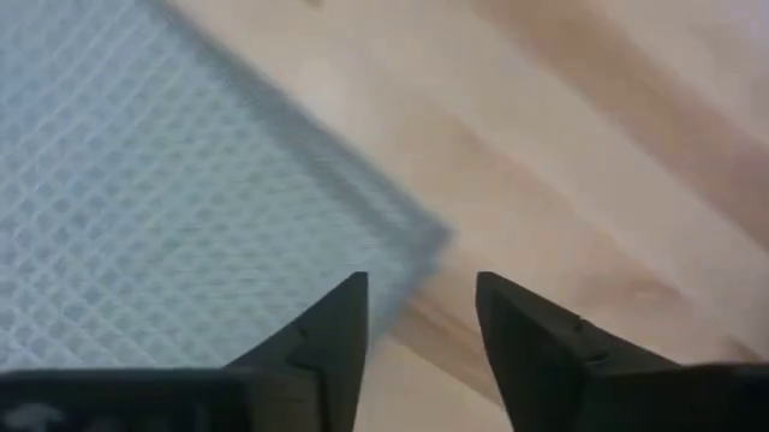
Seen from the wrist camera, the grey waffle weave is offset from the fingertips by eight centimetres left.
The estimated depth of the grey waffle weave from the camera is fourteen centimetres.
